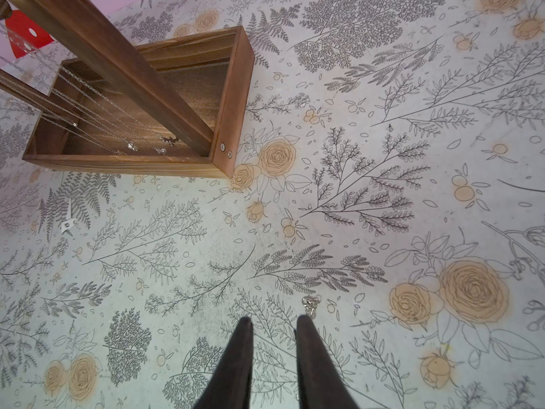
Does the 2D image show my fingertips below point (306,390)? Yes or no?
no

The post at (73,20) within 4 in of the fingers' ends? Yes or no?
no

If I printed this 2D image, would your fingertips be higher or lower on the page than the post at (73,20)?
lower

